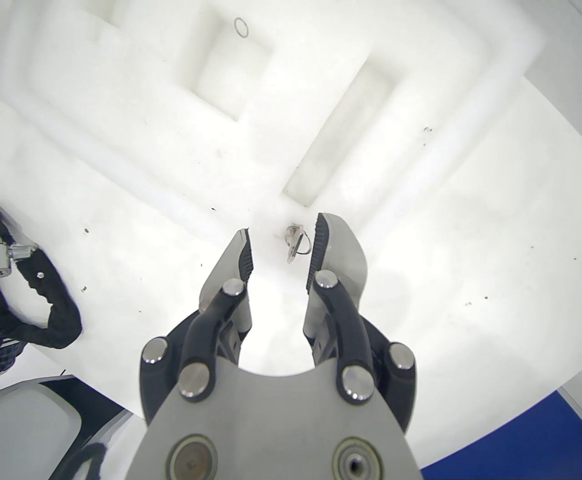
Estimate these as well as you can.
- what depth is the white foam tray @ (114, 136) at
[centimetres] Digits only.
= 15.4
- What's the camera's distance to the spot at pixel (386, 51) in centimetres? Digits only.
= 11.4
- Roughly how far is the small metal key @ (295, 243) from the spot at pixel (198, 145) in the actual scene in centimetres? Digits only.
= 9.7
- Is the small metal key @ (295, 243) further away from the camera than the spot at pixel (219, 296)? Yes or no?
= Yes
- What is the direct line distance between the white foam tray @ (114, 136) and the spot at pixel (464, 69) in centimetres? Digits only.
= 23.0
